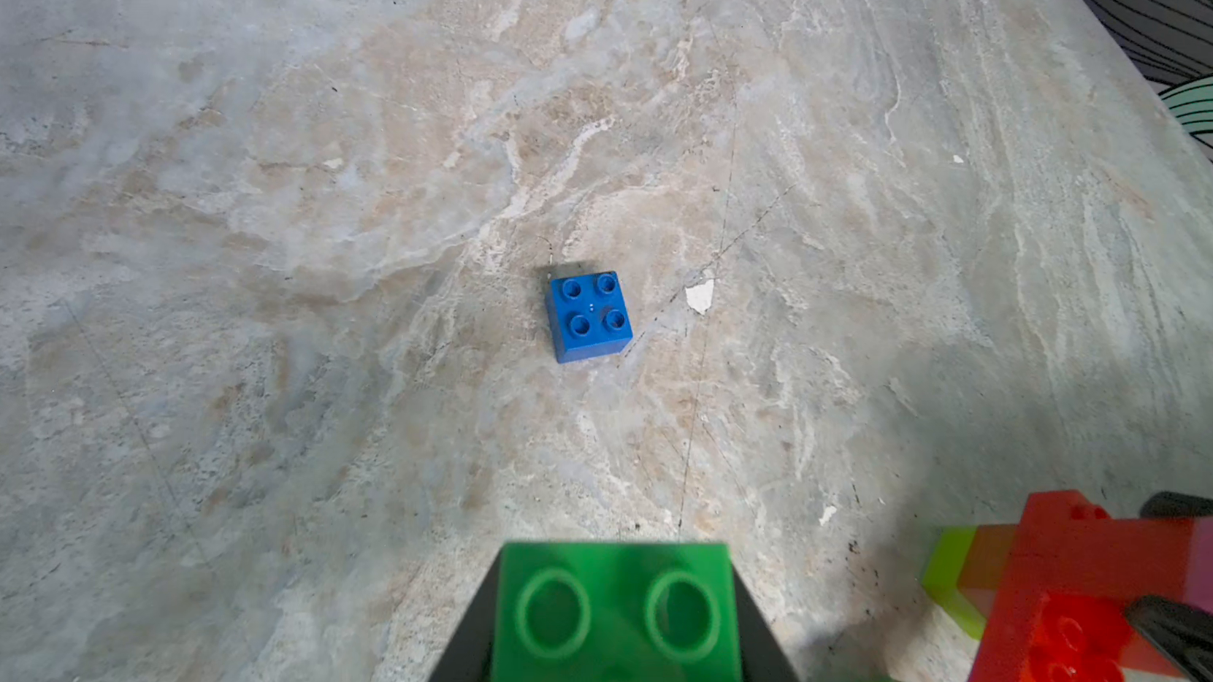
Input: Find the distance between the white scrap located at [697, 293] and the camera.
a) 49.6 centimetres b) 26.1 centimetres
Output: b
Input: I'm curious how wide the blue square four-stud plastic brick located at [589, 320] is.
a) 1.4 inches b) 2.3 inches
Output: a
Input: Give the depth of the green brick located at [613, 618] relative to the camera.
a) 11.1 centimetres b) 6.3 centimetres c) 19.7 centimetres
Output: b
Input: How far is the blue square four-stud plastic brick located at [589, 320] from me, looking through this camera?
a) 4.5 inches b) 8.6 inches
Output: b
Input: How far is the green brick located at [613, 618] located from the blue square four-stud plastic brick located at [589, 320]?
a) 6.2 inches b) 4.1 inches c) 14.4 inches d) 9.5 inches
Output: a
